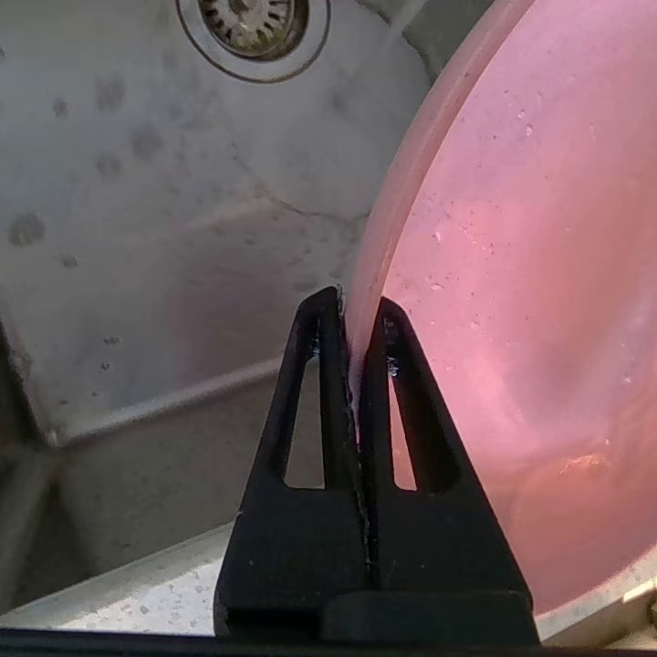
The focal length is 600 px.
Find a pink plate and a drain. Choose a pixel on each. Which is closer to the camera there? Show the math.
Pink plate: at (618, 231), depth ≈ 17.5 cm
Drain: at (257, 37), depth ≈ 47.1 cm
Compare the depths: 17.5 < 47.1
Closer: pink plate
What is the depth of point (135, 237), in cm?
43.3
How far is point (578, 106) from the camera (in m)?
0.14
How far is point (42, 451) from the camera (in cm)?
39.6
